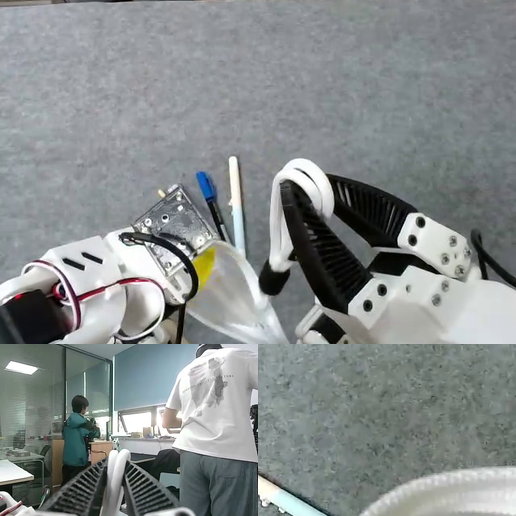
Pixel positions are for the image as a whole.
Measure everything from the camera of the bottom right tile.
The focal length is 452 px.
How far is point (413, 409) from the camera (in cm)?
31.7
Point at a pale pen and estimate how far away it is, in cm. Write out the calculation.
Pixel: (266, 494)
Endpoints: (261, 505), (274, 484)
Size in pixels = sqrt((274 - 261)^2 + (505 - 484)^2) = 25 px
Physical size ≈ 1.6 cm
Depth = focal length * physical size / size in pixels = 452 * 1.6 / 25 = 28.9 cm
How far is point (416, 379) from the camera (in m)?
0.322
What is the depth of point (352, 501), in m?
0.304
